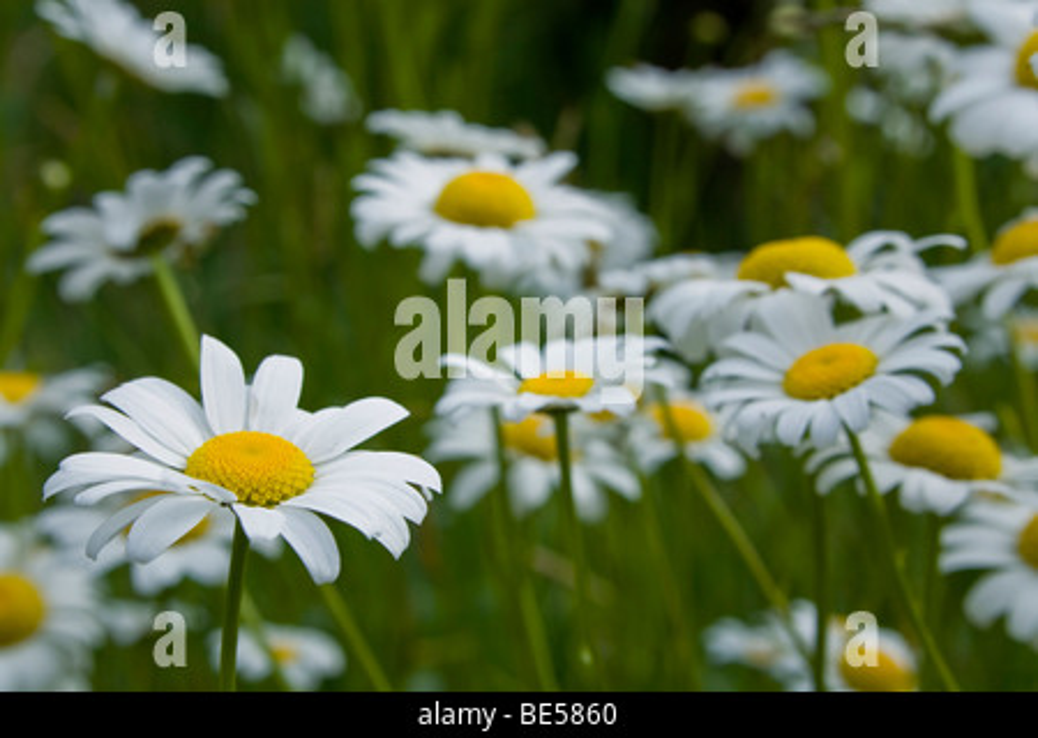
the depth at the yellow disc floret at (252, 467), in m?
0.249 meters.
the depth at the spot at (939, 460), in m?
0.319 meters.
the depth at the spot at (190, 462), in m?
0.256 meters.
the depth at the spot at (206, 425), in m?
0.268 meters.
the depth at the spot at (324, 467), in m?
0.263 meters.
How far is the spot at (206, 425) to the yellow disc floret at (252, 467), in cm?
2.2 centimeters.
